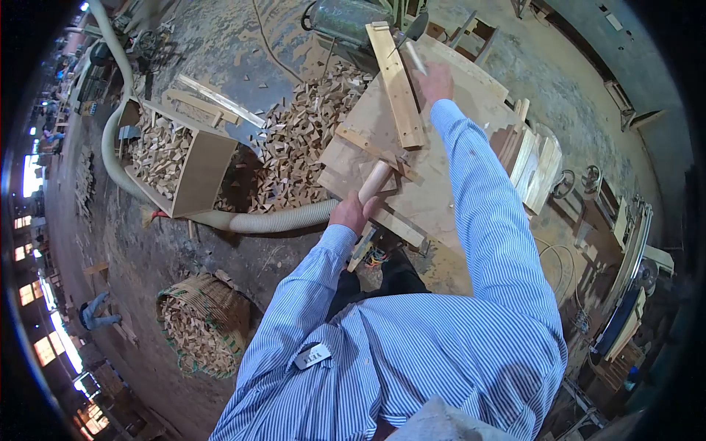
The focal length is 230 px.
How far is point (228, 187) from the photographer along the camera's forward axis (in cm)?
152.8

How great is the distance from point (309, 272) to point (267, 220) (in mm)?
1072

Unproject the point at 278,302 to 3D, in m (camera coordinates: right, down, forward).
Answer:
(-0.134, 0.143, 0.369)

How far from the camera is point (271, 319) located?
336mm

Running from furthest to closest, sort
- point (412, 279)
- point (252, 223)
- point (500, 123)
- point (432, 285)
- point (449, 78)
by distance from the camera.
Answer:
point (432, 285)
point (252, 223)
point (412, 279)
point (500, 123)
point (449, 78)

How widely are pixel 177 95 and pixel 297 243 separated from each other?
1.907 m

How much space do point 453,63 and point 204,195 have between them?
4.796 feet

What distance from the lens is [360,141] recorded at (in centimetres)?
55.6

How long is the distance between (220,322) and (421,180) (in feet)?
4.287

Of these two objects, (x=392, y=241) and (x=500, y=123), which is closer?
(x=500, y=123)

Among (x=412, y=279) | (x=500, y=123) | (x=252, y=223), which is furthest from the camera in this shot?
(x=252, y=223)

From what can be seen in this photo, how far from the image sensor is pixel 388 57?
0.511 meters

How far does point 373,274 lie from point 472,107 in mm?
1188

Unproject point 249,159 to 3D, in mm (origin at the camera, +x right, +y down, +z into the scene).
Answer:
(-744, -442, 1443)

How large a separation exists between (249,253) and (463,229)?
1.531 m

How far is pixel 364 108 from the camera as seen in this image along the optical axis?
1.824ft

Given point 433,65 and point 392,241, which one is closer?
point 433,65

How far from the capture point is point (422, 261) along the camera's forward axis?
142.9 centimetres

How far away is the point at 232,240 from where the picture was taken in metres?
1.513

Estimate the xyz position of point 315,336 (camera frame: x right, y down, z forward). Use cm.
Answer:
(-6.5, 19.2, 34.2)

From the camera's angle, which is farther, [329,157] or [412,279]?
[412,279]

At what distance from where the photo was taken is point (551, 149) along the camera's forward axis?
452 mm

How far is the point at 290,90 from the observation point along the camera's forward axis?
53.08 inches
